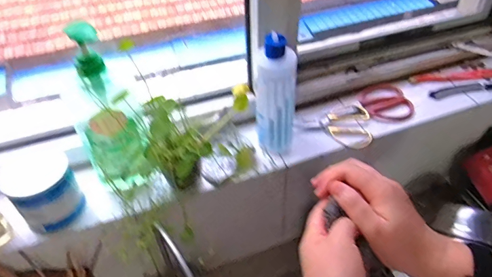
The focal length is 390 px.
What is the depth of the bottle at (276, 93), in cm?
62.0
